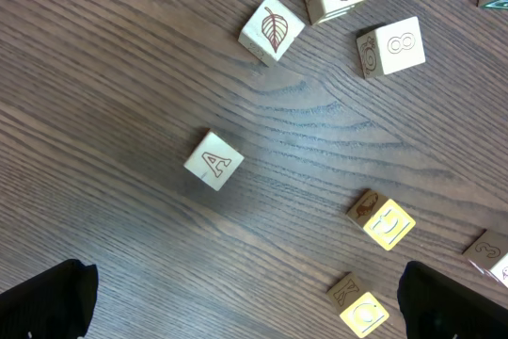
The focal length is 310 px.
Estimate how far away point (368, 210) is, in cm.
22.9
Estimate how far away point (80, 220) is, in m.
0.239
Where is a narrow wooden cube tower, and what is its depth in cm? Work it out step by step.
Location: (361, 311)
Endpoints: (341, 318), (371, 293)
Size in the image = sqrt((371 - 341)^2 + (318 - 293)^2) = 39 px
Actual size: about 3.0 cm
Distance from the camera = focal length * actual size / size in the image = 310 * 3.0 / 39 = 23.8 cm
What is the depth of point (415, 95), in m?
0.238
